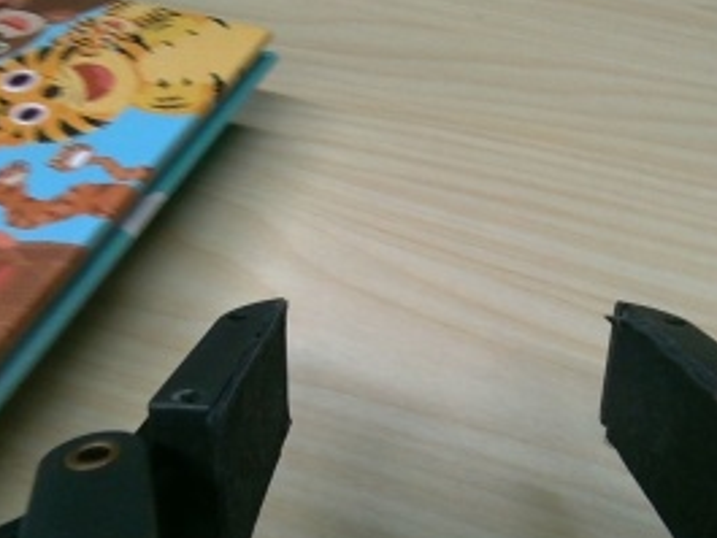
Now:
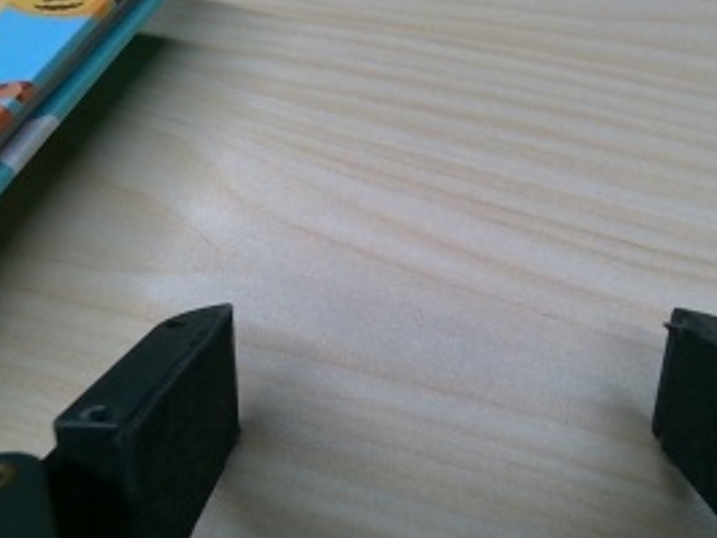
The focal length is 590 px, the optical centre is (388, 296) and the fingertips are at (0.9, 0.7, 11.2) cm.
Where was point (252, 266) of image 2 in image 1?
[316, 319]
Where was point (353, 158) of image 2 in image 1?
[398, 230]
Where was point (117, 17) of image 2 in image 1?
[213, 112]
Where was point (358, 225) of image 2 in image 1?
[404, 287]
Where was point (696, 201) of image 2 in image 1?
[691, 274]
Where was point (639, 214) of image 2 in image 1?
[642, 284]
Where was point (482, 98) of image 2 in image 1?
[508, 182]
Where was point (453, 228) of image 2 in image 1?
[485, 292]
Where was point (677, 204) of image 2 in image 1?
[674, 276]
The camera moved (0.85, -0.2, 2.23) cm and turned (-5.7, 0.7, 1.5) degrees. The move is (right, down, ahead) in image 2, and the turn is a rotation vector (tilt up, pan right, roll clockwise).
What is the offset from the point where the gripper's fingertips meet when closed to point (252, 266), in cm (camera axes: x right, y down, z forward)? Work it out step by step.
In image 1: (316, 319)
Lens distortion: small
Corrected for the turn = (316, 319) rotated by (5.7, -0.7, -1.5) degrees = (308, 262)
Disparity in x = 308 − 252 = 56 px
Pixels from centre = 308 − 388 = -80 px
Depth = (focal length × move right − pixels from centre × move ahead) / disparity = (590 × 0.85 − (-80) × 2.23) / 56 = (501.5 − (-178.4)) / 56 = 679.9 / 56 = 12.1 cm
Right of the camera = (x − centre x) × depth / focal length = (252 − 388) × 12.1 / 590 = -2.8 cm
Down from the camera = (y − centre y) × depth / focal length = (266 − 296) × 12.1 / 590 = -0.6 cm
From the fingertips = (right, down, depth) − fingertips = (-2.8, -0.6, 12.1) − (0.9, 0.7, 11.2) = (-3.7, -1.3, 0.9) cm
If I closed now, would that point be between the fingertips? maybe
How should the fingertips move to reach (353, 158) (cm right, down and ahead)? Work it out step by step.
In image 1: (398, 230)
Lens distortion: small
Corrected for the turn = (398, 230) rotated by (5.7, -0.7, -1.5) degrees = (388, 170)
Disparity in x = 388 − 353 = 35 px
Pixels from centre = 388 − 388 = 0 px
Depth = (focal length × move right − pixels from centre × move ahead) / disparity = (590 × 0.85 − 0 × 2.23) / 35 = (501.5 − 0) / 35 = 501.5 / 35 = 14.3 cm
Right of the camera = (x − centre x) × depth / focal length = (353 − 388) × 14.3 / 590 = -0.8 cm
Down from the camera = (y − centre y) × depth / focal length = (158 − 296) × 14.3 / 590 = -3.3 cm
From the fingertips = (right, down, depth) − fingertips = (-0.8, -3.3, 14.3) − (0.9, 0.7, 11.2) = (-1.7, -4.0, 3.1) cm
If I closed now, would that point be between the fingertips? no
